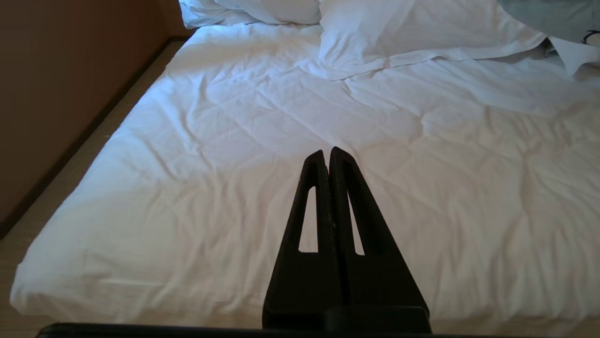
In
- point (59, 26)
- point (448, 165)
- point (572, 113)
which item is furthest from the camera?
point (59, 26)

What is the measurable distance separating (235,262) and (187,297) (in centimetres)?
8.0

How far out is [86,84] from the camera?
1.591 m

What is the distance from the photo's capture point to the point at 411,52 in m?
0.841

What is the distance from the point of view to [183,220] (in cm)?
47.8

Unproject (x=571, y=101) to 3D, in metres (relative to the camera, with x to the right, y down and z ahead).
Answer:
(0.626, -0.159, 0.687)

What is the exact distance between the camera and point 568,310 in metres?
0.381

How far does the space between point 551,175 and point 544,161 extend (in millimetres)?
38

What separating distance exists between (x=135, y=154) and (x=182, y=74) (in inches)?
13.02

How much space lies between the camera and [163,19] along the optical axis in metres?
2.370

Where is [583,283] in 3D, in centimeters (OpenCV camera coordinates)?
(37.5, 15.0, 39.3)

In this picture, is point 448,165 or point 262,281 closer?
point 262,281

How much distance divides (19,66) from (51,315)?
1269 mm

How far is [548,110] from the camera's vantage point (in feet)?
2.191

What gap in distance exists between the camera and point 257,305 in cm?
41.4

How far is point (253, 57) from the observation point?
2.918 feet

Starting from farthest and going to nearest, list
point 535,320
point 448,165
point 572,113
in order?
point 572,113 → point 448,165 → point 535,320

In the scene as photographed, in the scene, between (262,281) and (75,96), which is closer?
(262,281)

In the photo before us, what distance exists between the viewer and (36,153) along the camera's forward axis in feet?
4.285

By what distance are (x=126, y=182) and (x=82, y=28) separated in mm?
1526

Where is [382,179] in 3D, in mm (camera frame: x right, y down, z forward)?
(143, 14, 527)

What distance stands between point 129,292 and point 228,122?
374 millimetres

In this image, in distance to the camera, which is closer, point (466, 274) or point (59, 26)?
point (466, 274)
